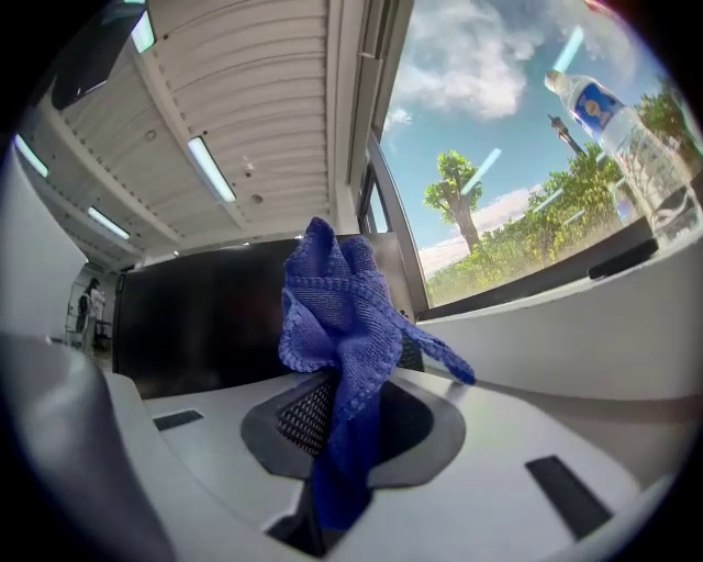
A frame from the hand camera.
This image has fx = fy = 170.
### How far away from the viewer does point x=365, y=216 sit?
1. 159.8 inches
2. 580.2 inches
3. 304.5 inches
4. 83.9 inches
4.

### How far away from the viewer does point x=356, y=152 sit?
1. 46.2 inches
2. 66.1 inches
2.

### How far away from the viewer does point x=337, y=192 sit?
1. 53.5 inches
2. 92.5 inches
2.

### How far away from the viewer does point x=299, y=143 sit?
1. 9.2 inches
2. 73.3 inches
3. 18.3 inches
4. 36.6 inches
2.

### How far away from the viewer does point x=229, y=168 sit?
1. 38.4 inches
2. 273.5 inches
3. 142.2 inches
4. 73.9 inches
4.

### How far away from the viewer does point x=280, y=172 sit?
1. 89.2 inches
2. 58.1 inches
1.

